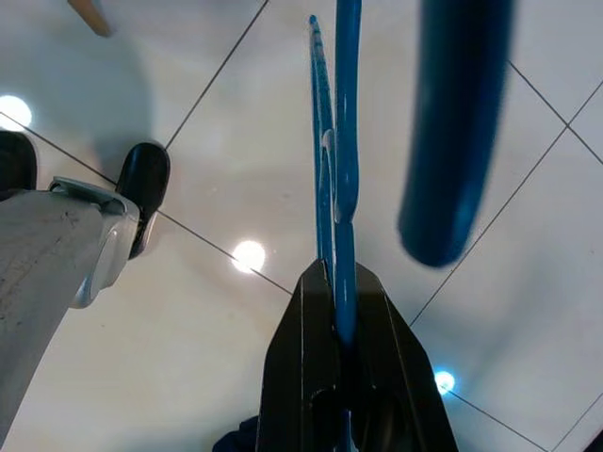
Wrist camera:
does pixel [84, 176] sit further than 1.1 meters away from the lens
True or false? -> False.
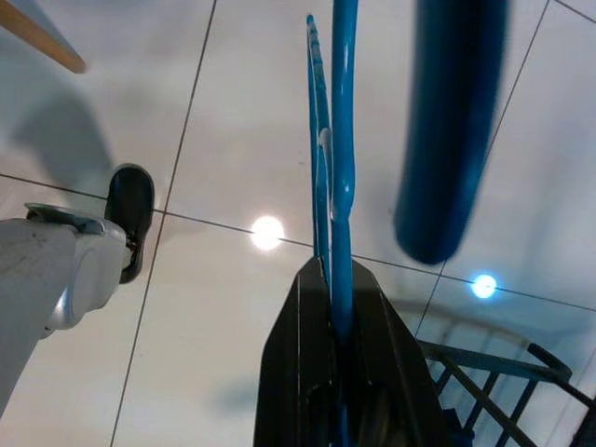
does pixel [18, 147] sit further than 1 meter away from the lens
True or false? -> False.
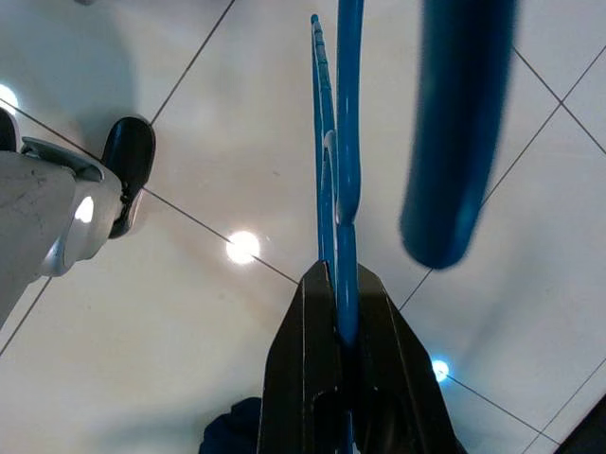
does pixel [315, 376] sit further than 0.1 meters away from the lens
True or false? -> False.
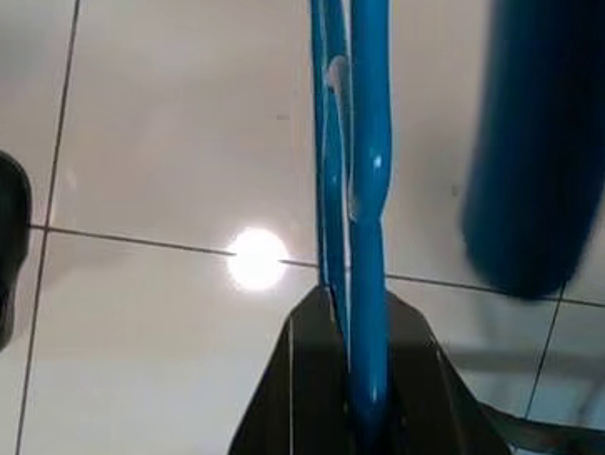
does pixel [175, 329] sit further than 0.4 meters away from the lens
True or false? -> True.
